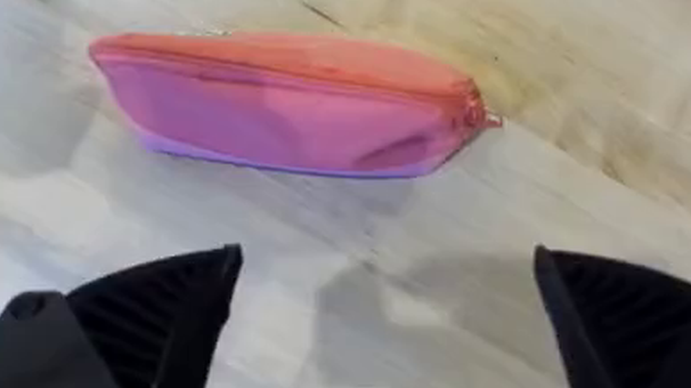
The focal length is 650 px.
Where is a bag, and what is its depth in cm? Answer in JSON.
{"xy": [285, 104], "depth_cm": 35.8}
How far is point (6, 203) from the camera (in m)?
0.443
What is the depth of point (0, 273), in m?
0.440
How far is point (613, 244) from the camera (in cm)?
43.4
